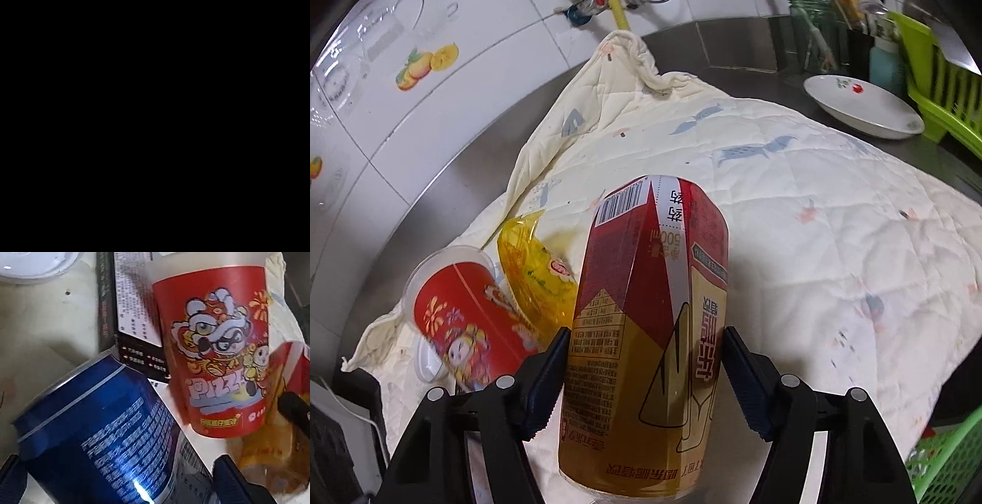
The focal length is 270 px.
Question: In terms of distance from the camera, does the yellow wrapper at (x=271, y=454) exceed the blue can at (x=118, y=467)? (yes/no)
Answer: yes

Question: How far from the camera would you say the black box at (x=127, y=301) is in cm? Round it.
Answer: 17 cm

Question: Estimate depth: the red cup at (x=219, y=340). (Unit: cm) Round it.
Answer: 14 cm

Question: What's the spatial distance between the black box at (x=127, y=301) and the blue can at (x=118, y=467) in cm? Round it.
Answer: 11 cm

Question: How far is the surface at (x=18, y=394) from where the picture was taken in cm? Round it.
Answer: 12 cm

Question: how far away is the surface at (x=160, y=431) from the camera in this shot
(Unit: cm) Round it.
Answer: 10 cm

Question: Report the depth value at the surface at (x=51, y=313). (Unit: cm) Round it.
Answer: 15 cm

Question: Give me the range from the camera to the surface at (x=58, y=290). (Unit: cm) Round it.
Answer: 16 cm

